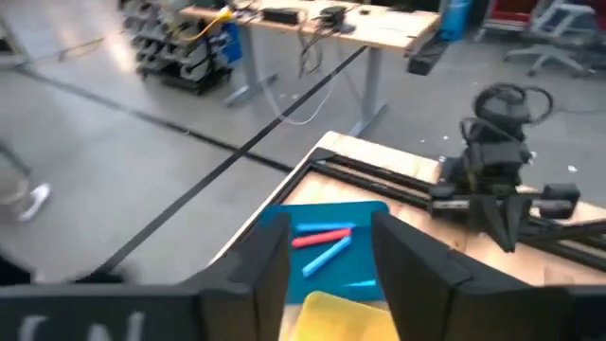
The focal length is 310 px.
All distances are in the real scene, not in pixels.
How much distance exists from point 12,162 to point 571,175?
379.2cm

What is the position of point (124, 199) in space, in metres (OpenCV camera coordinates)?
(-1.178, 0.169, 1.982)

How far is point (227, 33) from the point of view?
10.856 ft

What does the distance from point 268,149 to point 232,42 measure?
5.666 ft

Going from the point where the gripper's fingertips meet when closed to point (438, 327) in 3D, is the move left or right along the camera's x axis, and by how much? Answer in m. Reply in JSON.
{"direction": "right", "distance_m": 0.017}

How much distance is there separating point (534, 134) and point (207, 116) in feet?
8.848

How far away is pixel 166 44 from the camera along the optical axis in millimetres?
2903

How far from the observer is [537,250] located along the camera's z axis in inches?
23.69

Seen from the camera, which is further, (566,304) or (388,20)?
(388,20)

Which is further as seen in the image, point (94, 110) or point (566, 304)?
point (94, 110)

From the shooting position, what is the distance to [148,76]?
3366 mm

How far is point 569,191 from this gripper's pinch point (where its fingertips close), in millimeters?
446

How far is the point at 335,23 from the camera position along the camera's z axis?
1.924 meters

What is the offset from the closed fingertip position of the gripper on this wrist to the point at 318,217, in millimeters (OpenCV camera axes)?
(17, 72, 530)

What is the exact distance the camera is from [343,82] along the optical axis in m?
3.138

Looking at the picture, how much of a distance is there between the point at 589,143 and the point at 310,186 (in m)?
2.593

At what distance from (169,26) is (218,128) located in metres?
0.970

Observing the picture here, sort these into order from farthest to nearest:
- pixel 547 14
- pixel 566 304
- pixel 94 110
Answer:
pixel 547 14 > pixel 94 110 > pixel 566 304

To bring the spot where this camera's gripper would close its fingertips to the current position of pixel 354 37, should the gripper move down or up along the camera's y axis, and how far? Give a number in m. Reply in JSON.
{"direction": "up", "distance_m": 0.831}

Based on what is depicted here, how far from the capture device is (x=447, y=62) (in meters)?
3.460

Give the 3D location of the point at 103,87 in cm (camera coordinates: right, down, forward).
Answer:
(-212.0, -90.2, 318.9)

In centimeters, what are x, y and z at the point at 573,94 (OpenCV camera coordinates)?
(247.3, -73.2, 280.1)

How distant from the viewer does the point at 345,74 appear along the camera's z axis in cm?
326.6

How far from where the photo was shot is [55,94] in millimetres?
3106

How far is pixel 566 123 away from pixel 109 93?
418.4 centimetres

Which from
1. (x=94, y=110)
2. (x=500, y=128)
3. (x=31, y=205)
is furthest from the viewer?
(x=94, y=110)

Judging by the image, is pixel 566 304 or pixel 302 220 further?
pixel 302 220
